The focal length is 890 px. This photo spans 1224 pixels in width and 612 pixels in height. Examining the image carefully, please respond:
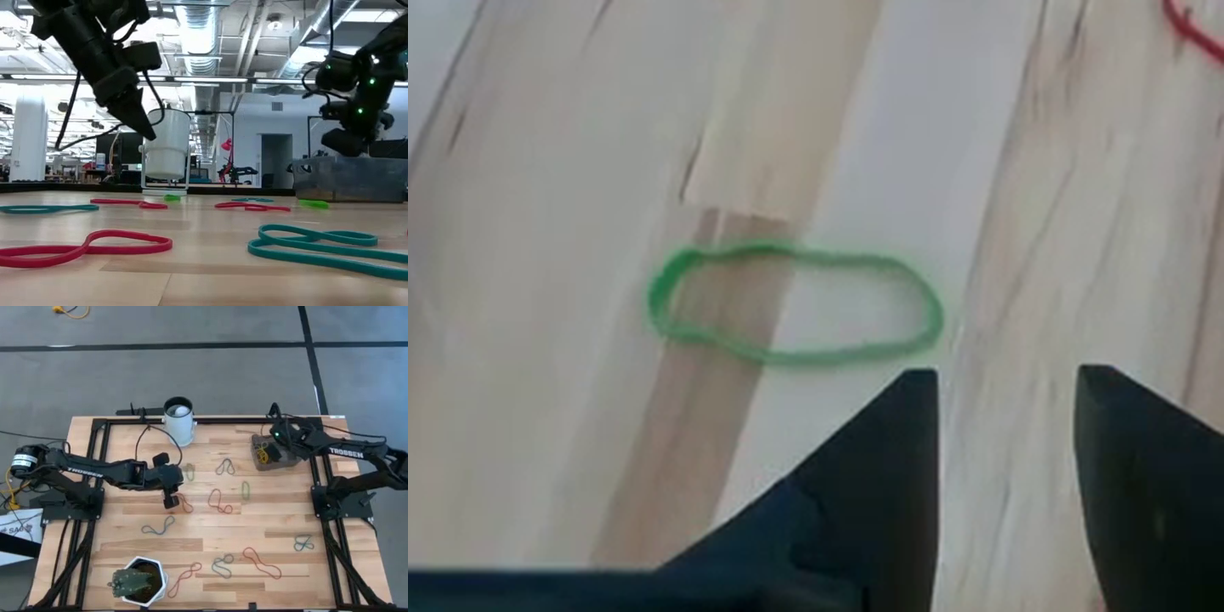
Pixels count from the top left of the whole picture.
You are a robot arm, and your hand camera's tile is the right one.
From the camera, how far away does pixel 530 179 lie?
0.869 feet

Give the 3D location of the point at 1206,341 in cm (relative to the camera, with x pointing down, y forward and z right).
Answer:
(0.8, 19.2, 8.8)

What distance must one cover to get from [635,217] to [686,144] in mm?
25

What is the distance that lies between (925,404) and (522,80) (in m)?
0.22

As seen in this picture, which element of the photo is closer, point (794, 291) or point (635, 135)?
point (794, 291)

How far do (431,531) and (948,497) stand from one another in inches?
5.26

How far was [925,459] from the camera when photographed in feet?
0.28

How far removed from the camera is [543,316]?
250 mm

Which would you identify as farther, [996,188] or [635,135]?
[635,135]

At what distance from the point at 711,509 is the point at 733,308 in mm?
50

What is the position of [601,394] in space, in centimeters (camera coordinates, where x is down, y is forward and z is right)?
(2.2, 23.8, -5.4)

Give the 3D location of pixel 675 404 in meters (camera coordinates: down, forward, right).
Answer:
(0.024, 0.230, -0.034)

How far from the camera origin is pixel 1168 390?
0.631ft

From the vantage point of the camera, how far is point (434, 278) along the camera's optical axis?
266mm

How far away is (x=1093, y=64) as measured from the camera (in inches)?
8.61

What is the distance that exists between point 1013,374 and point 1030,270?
26mm

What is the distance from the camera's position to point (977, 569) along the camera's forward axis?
0.643ft

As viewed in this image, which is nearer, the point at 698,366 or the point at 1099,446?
the point at 1099,446

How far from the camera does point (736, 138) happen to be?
247 millimetres

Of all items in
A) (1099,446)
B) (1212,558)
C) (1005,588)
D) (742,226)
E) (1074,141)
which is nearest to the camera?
(1212,558)

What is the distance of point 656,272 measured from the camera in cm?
24.3

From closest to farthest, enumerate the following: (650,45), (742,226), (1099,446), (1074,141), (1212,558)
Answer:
(1212,558), (1099,446), (1074,141), (742,226), (650,45)

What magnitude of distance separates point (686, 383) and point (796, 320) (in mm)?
32
